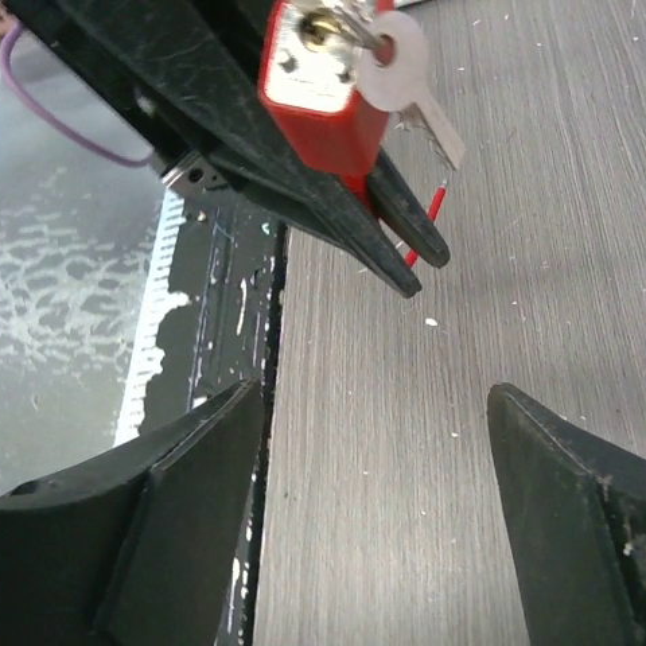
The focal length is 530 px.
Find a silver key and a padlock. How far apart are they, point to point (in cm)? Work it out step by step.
Silver key: pixel (393, 86), depth ≈ 9.1 cm
Padlock: pixel (333, 128), depth ≈ 9.5 cm
Offset across the image ≈ 1.2 cm
Depth offset = 9.5 - 9.1 = 0.4 cm
Distance = √(offset across the image² + depth offset²) = √(1.2² + 0.4²) = 1.3 cm
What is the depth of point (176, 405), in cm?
39.9
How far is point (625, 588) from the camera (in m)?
0.067
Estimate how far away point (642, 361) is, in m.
0.306
